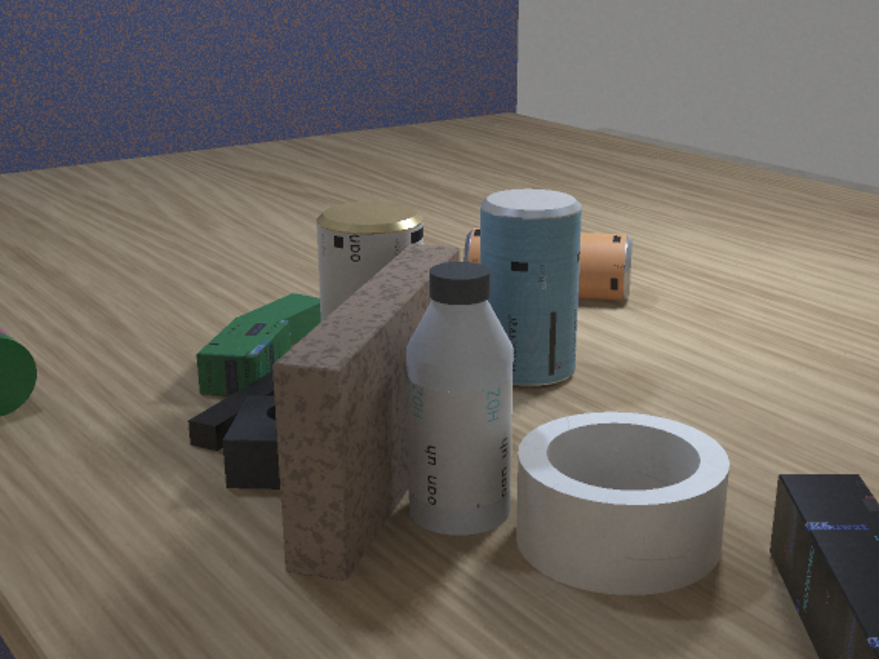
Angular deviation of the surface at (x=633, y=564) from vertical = 0°
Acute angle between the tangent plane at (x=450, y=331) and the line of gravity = 28°
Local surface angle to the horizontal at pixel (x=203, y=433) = 89°
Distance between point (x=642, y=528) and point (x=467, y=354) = 11.8 cm
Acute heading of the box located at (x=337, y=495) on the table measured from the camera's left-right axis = 74°
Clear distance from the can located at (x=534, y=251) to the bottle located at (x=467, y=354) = 14.0 cm
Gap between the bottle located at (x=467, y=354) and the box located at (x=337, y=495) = 0.6 cm
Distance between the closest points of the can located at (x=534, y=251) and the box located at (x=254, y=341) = 13.4 cm
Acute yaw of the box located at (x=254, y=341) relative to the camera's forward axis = 11°
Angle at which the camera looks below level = 20°
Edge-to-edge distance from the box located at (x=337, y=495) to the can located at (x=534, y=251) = 5.0 cm
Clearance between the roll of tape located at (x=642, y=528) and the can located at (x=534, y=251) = 14.4 cm
